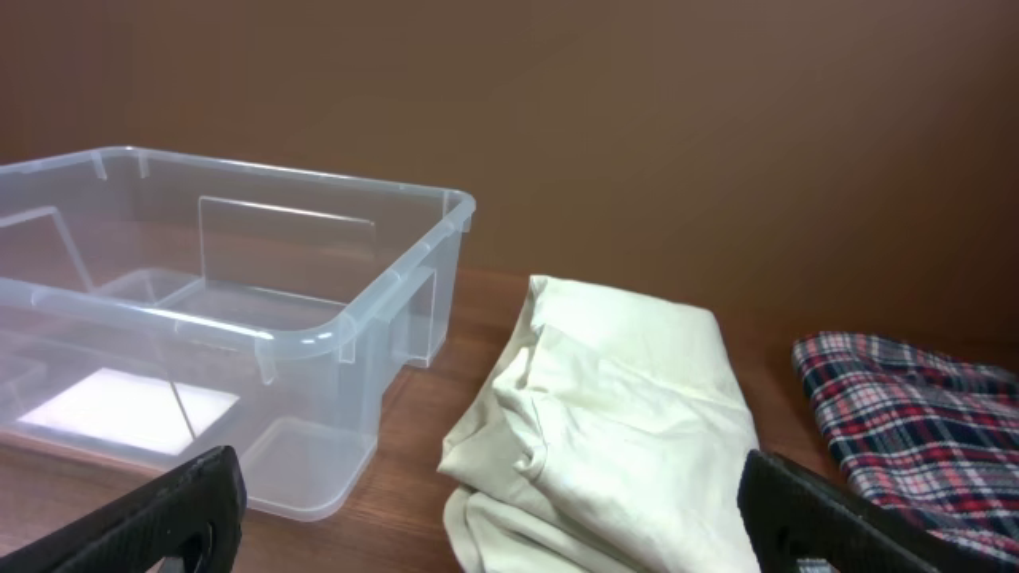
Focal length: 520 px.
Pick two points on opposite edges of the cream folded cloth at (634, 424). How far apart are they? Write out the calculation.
Actual size: about 19.7 cm
Edges: (456, 424), (753, 424)
Size in the image = 753 - 456 = 297 px
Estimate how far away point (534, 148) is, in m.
0.57
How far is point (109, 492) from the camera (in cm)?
30.6
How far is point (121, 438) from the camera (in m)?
0.31
